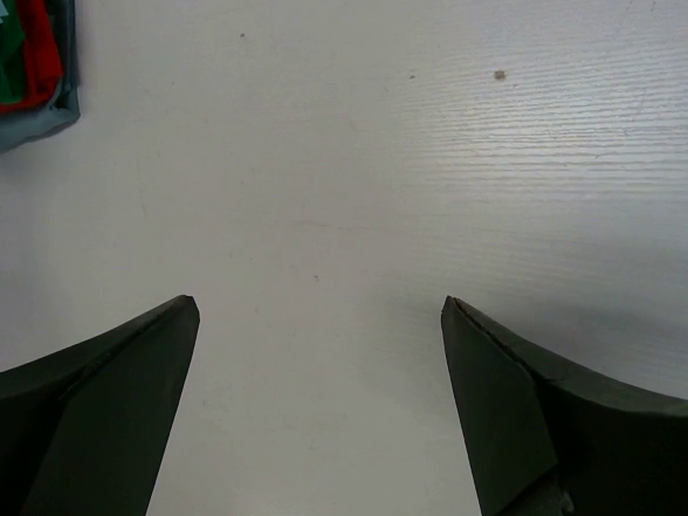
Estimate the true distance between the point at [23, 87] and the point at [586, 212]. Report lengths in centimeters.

About 51.3cm.

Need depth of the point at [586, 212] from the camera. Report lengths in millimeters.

About 254mm.

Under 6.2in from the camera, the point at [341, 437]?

Nope.

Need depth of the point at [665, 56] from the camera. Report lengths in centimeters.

About 22.8cm.

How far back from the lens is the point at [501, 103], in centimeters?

About 27.0cm.

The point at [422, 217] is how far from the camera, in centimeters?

About 30.3cm.

